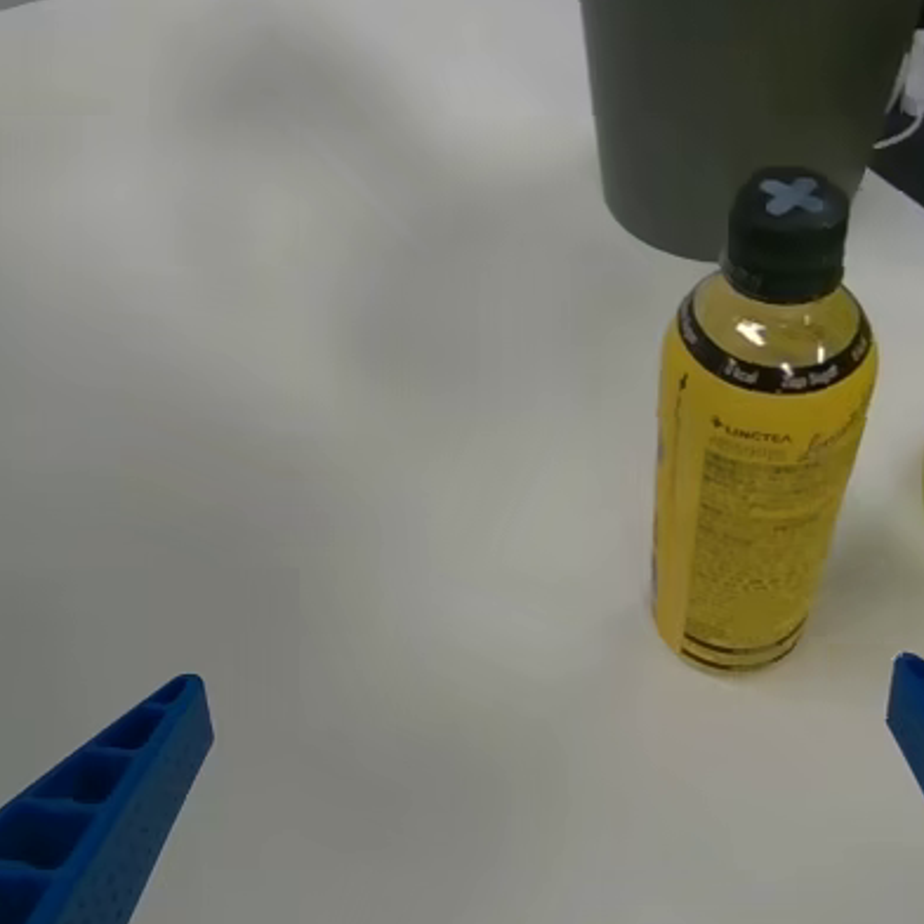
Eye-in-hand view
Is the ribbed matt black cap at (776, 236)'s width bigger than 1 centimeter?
Yes
